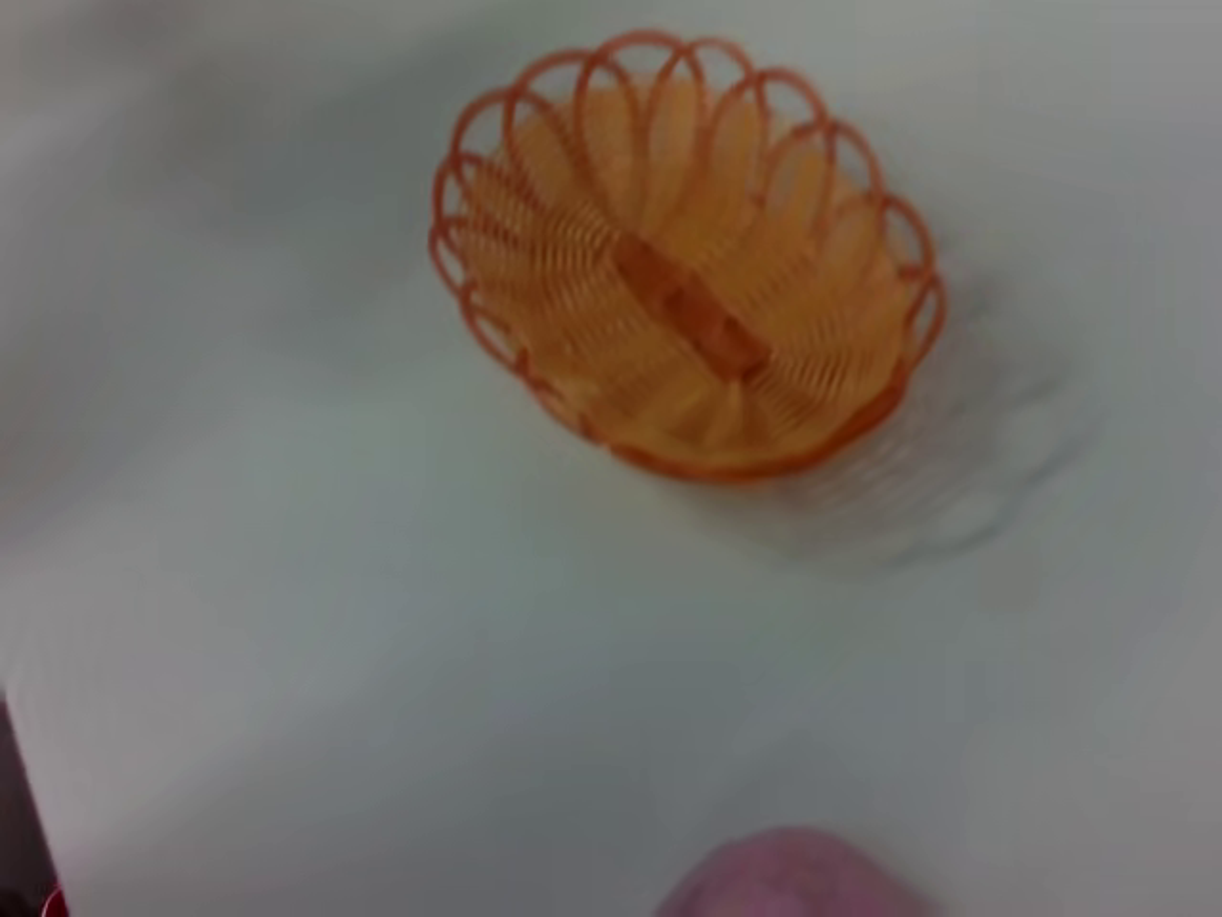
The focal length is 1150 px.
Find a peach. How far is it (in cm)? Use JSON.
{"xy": [793, 877], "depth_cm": 33.5}
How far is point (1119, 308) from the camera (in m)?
0.414
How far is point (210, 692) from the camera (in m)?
0.404
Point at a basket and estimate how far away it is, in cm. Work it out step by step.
Pixel: (688, 287)
Endpoints: (538, 401), (827, 112)
Apparent size = √((827 − 538)² + (401 − 112)²) = 409 px
Physical size ≈ 16.9 cm
Depth = focal length × physical size ÷ apparent size = 1150 × 16.9 ÷ 409 = 47.5 cm
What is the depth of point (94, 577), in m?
0.436
